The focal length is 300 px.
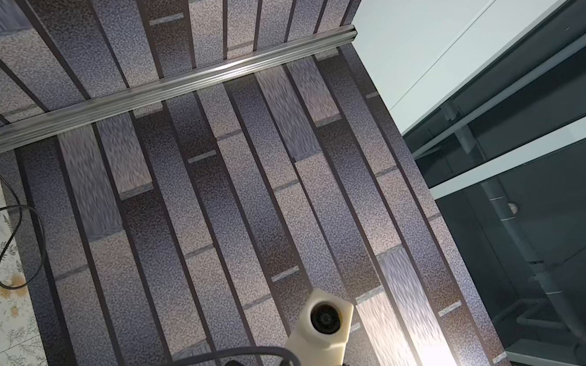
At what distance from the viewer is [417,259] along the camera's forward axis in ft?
2.530

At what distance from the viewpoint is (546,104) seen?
90.24 inches

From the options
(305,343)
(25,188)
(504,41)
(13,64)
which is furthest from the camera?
(504,41)

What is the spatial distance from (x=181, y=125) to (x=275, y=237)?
1.167 ft

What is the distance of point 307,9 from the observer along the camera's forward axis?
79.0 cm

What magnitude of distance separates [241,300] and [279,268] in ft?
0.362

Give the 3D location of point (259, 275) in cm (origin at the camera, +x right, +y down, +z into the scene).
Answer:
(-7.9, 20.2, 67.4)

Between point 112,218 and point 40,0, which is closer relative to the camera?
point 40,0

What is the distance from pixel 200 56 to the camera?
2.423ft

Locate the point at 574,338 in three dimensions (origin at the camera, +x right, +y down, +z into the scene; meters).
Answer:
(1.747, 0.929, 2.029)

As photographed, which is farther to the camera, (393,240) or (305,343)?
(393,240)

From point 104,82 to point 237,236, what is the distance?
0.447 meters

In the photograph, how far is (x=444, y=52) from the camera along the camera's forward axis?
194.6cm

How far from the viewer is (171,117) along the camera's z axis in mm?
742

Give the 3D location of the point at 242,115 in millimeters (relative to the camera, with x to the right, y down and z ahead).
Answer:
(-134, -161, 788)

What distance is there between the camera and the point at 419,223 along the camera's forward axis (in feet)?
2.625

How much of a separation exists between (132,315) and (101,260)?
5.32 inches

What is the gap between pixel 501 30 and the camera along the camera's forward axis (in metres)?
1.702

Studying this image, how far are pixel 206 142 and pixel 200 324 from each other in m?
0.405

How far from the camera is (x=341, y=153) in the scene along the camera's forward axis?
2.665 ft

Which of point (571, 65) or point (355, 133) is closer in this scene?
point (355, 133)

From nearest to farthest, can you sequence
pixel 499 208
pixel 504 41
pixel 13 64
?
pixel 13 64
pixel 504 41
pixel 499 208

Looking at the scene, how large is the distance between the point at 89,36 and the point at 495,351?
1.101m
